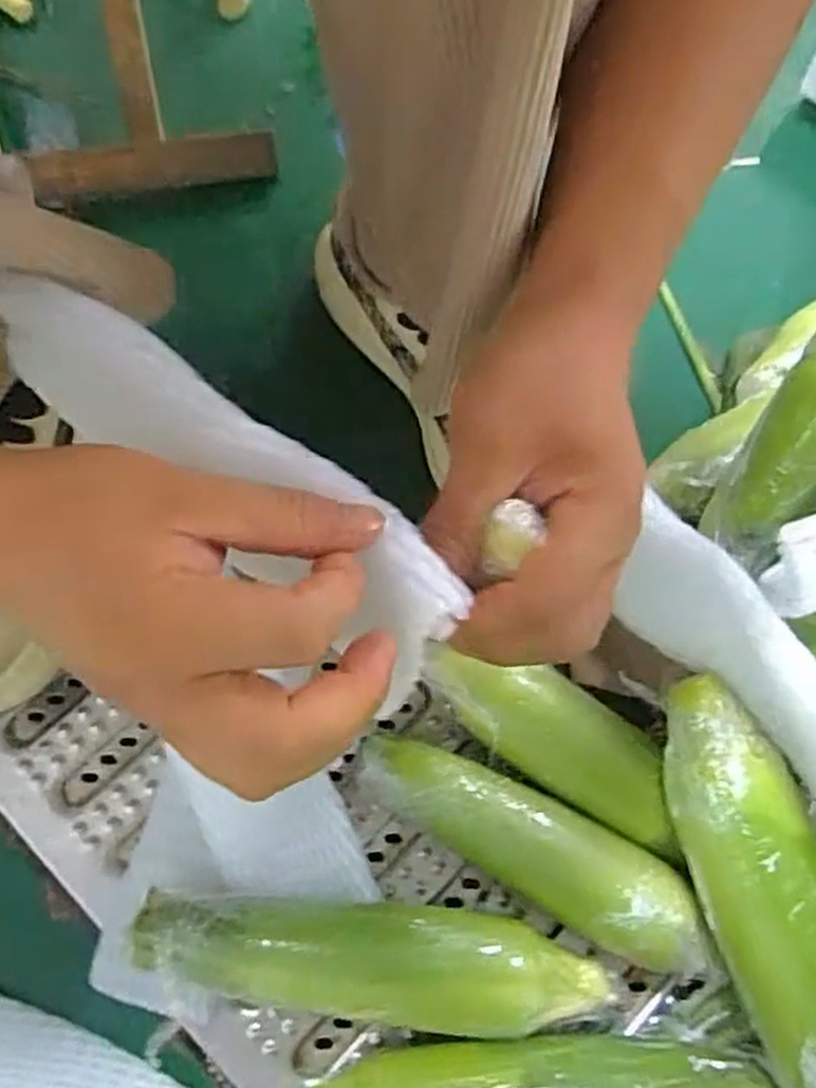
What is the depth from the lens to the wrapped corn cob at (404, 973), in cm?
41.1
